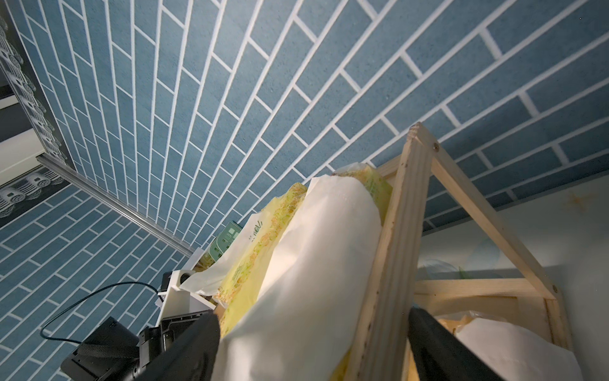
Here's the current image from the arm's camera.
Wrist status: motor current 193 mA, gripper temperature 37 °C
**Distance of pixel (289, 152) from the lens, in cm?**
42.3 cm

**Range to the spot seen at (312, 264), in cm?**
10.0 cm

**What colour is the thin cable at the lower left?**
Black

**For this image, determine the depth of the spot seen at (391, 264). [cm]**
10.2 cm

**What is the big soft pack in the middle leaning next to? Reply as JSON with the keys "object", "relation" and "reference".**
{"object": "big soft pack", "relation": "next to", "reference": "wooden frame"}

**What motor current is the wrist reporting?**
The wrist reports a motor current of 193 mA.

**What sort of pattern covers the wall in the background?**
Staggered brick pattern

